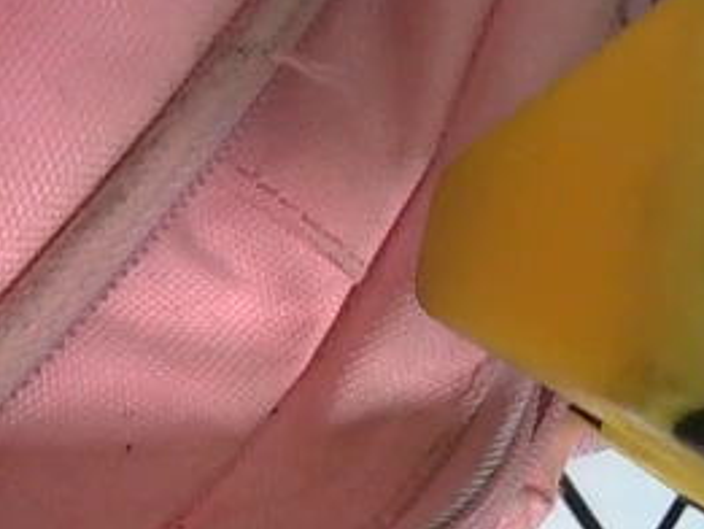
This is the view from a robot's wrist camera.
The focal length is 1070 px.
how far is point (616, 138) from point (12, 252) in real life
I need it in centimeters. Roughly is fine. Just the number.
5
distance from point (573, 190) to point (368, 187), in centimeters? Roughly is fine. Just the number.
4
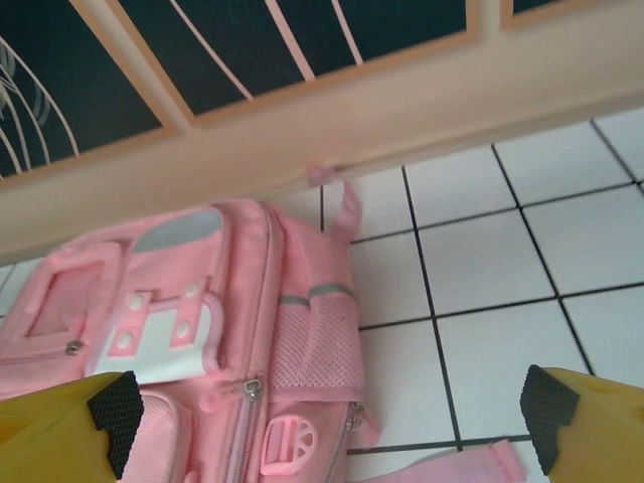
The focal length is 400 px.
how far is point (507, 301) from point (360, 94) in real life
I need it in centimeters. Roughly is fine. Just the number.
27
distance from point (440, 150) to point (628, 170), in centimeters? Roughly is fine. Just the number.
18
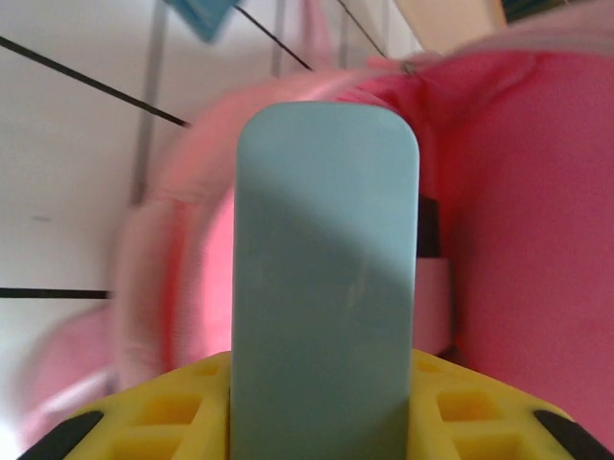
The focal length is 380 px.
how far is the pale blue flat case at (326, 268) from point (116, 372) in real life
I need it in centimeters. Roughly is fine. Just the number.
16
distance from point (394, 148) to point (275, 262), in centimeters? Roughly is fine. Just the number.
3
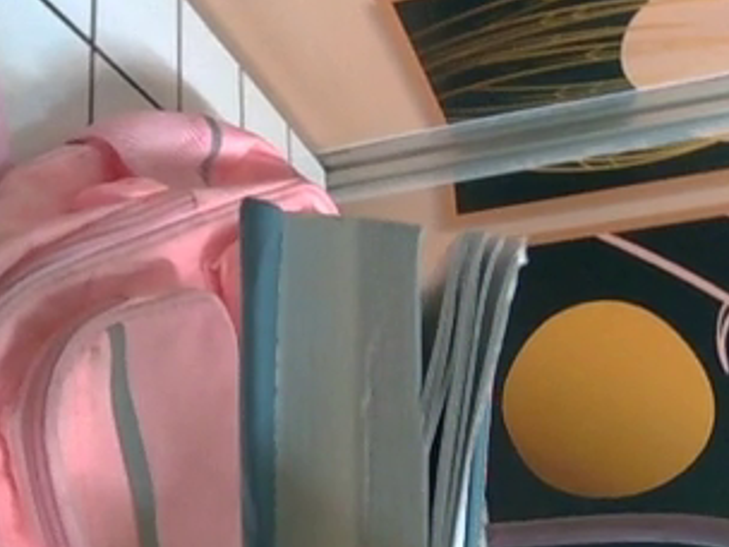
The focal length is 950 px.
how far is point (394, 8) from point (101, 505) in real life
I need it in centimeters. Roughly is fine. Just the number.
52
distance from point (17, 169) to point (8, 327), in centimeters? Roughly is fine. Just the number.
12
